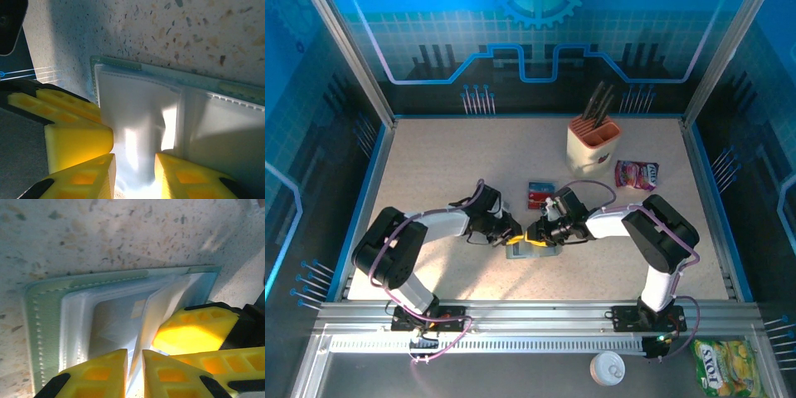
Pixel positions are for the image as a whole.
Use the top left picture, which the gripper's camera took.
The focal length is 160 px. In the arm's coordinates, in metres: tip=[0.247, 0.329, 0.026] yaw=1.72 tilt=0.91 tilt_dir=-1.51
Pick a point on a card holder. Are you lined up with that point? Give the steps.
Card holder: at (231, 124)
Spot straight below the gripper: (146, 155)
Offset right in the image ≈ 0.039 m
Offset up in the image ≈ 0.037 m
Image right, in the arm's axes = (cos(yaw), sin(yaw)) = (cos(1.72), sin(1.72)) = (-0.149, 0.989)
Image up, in the arm's axes = (-sin(yaw), cos(yaw)) = (-0.989, -0.149)
Move = offset right × image right + offset up × image up = 0.039 × (-0.149, 0.989) + 0.037 × (-0.989, -0.149) = (-0.042, 0.033) m
New position = tip + move = (0.247, 0.329) + (-0.042, 0.033) = (0.205, 0.362) m
Distance to move = √((-0.042)² + 0.033²) = 0.053 m
Lined up (within 0.02 m)? 0.053 ≥ 0.02, so no
